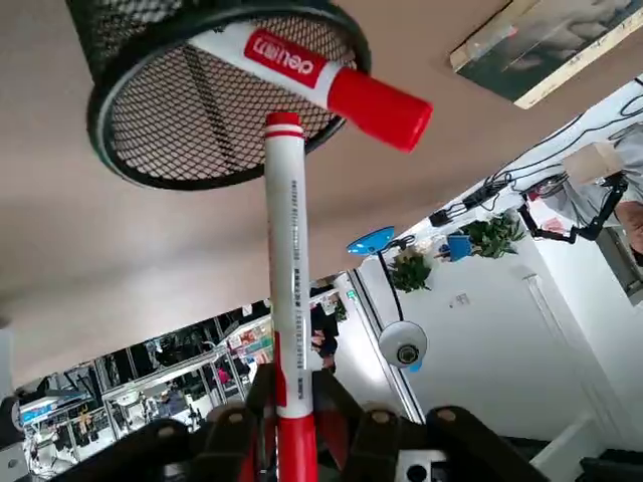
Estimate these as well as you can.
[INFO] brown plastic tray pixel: no brown plastic tray in view
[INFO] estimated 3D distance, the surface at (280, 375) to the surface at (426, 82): 322mm
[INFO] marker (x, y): (287, 251)
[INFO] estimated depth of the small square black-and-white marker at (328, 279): no small square black-and-white marker visible
